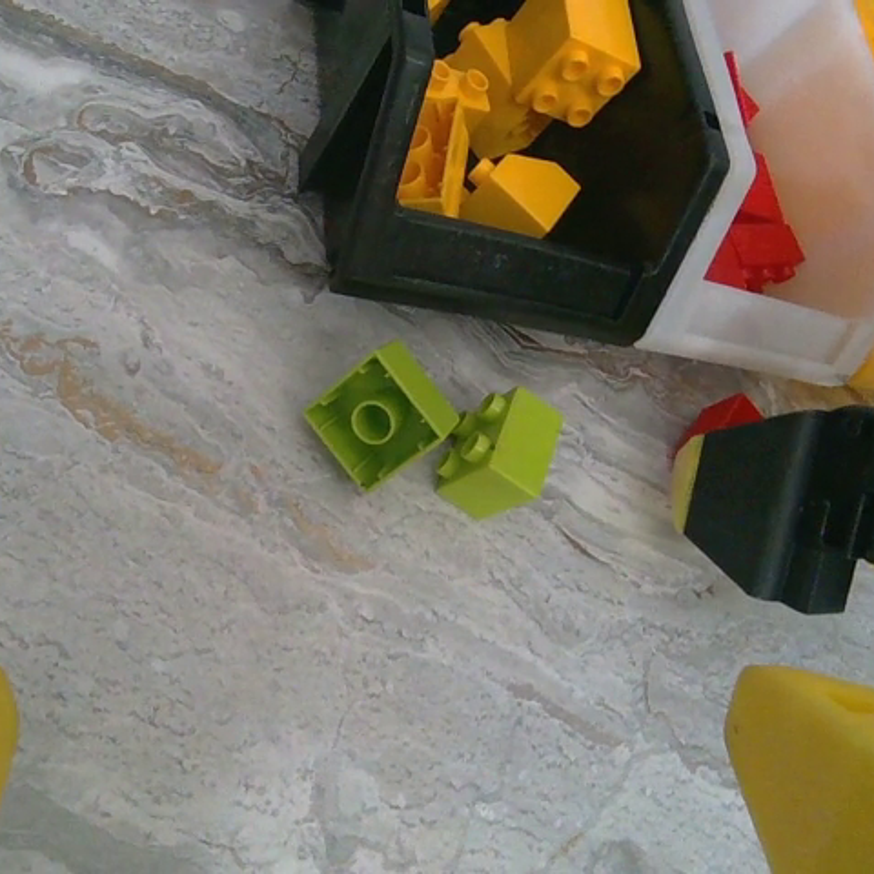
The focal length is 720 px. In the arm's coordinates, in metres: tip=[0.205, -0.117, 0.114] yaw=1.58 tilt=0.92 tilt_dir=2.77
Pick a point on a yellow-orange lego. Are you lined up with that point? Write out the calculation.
Yellow-orange lego: pixel (523, 195)
Spot straight below the gripper: (192, 715)
Gap right in the picture ≈ 0.092 m
Gap up in the picture ≈ 0.168 m
Picture right, in the arm's axes = (cos(yaw), sin(yaw)) = (cos(1.58), sin(1.58)) = (-0.009, 1.000)
Picture up, in the arm's axes = (-sin(yaw), cos(yaw)) = (-1.000, -0.009)
Move = gap right × picture right + gap up × picture up = 0.092 × (-0.009, 1.000) + 0.168 × (-1.000, -0.009) = (-0.169, 0.090) m
New position = tip + move = (0.205, -0.117) + (-0.169, 0.090) = (0.036, -0.027) m
Distance to move = √((-0.169)² + 0.090²) = 0.191 m
Lined up (within 0.02 m)? 0.191 ≥ 0.02, so no
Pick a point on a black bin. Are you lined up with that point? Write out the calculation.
Black bin: pixel (649, 162)
Spot straight below the gripper: (192, 715)
Gap right in the picture ≈ 0.130 m
Gap up in the picture ≈ 0.180 m
Picture right, in the arm's axes = (cos(yaw), sin(yaw)) = (cos(1.58), sin(1.58)) = (-0.009, 1.000)
Picture up, in the arm's axes = (-sin(yaw), cos(yaw)) = (-1.000, -0.009)
Move = gap right × picture right + gap up × picture up = 0.130 × (-0.009, 1.000) + 0.180 × (-1.000, -0.009) = (-0.181, 0.128) m
New position = tip + move = (0.205, -0.117) + (-0.181, 0.128) = (0.024, 0.011) m
Distance to move = √((-0.181)² + 0.128²) = 0.222 m
Lined up (within 0.02 m)? 0.222 ≥ 0.02, so no
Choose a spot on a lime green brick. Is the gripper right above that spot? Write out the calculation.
Lime green brick: pixel (385, 414)
Spot straight below the gripper: (192, 715)
Gap right in the picture ≈ 0.045 m
Gap up in the picture ≈ 0.083 m
Picture right, in the arm's axes = (cos(yaw), sin(yaw)) = (cos(1.58), sin(1.58)) = (-0.009, 1.000)
Picture up, in the arm's axes = (-sin(yaw), cos(yaw)) = (-1.000, -0.009)
Move = gap right × picture right + gap up × picture up = 0.045 × (-0.009, 1.000) + 0.083 × (-1.000, -0.009) = (-0.083, 0.044) m
New position = tip + move = (0.205, -0.117) + (-0.083, 0.044) = (0.122, -0.073) m
Distance to move = √((-0.083)² + 0.044²) = 0.094 m
Lined up (within 0.02 m)? 0.094 ≥ 0.02, so no
